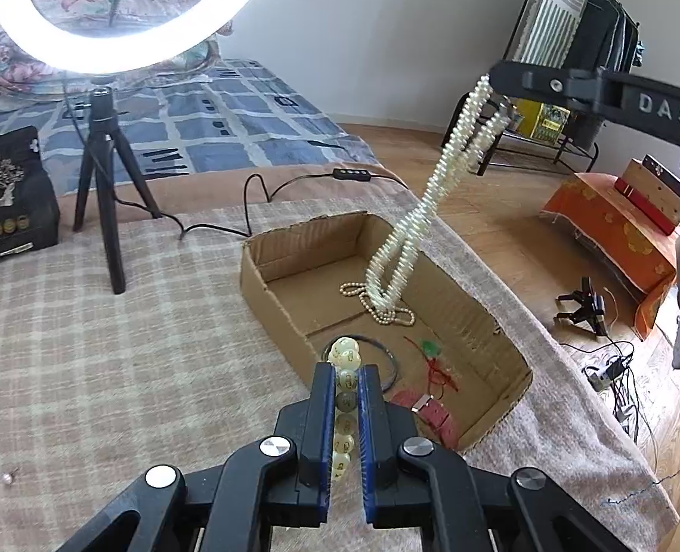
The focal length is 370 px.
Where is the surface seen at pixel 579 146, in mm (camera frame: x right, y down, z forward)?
(1627, -892, 2005)

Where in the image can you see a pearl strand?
[391,317]

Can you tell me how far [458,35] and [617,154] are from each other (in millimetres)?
1622

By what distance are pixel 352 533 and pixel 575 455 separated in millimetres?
257

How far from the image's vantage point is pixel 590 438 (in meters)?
0.323

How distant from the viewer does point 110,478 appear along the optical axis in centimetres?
20.2

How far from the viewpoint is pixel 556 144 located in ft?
6.559

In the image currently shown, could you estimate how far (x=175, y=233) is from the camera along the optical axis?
1.359ft

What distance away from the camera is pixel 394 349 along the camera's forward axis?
0.359 metres

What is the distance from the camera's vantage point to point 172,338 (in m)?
0.310

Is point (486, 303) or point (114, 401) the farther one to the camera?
point (486, 303)

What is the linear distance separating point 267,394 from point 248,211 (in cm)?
27.0

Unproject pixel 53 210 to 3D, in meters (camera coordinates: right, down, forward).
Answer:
(-0.349, -0.082, 0.344)

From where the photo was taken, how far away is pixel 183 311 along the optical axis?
0.335 m

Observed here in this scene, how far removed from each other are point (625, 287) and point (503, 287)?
139.5 cm

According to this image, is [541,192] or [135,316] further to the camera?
[541,192]

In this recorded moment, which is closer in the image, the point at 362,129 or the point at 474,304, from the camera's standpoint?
the point at 474,304

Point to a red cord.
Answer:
(435, 368)

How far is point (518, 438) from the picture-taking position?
31.1cm

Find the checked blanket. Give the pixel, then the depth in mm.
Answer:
(45,371), 241 mm
